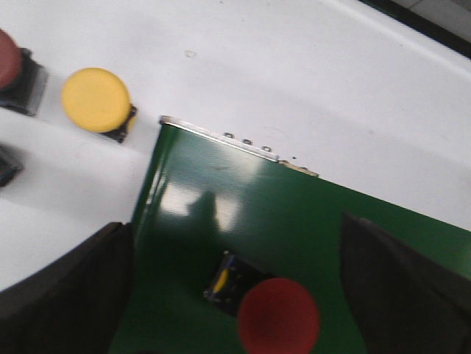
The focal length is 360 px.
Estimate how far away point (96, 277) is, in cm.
9.2
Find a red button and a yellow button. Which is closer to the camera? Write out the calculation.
Red button: pixel (278, 321), depth ~ 18.3 cm
Yellow button: pixel (96, 96), depth ~ 21.3 cm
Depths: 18.3 < 21.3
Closer to the camera: red button
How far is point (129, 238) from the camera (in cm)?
11.6
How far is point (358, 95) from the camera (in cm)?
34.4
